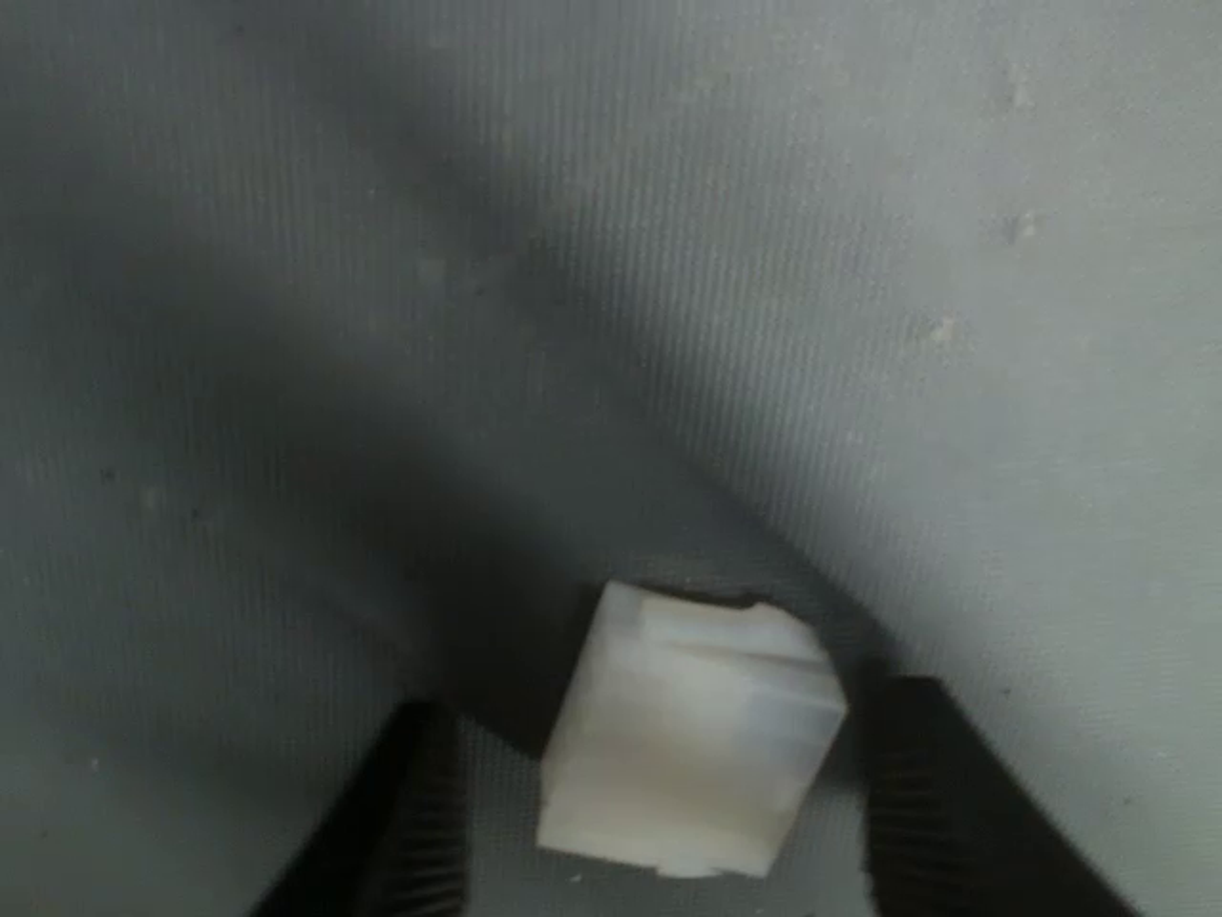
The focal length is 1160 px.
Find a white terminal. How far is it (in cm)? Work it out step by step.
Pixel: (701, 715)
Edges: (662, 874), (724, 608)
Size in the image = √((724 - 662)² + (874 - 608)²) = 273 px
Real size ≈ 2.7 cm
Depth = focal length × real size / size in the image = 1160 × 2.7 / 273 = 11.5 cm
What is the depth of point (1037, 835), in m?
0.093
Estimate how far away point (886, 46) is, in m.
0.094
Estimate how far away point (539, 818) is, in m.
0.127
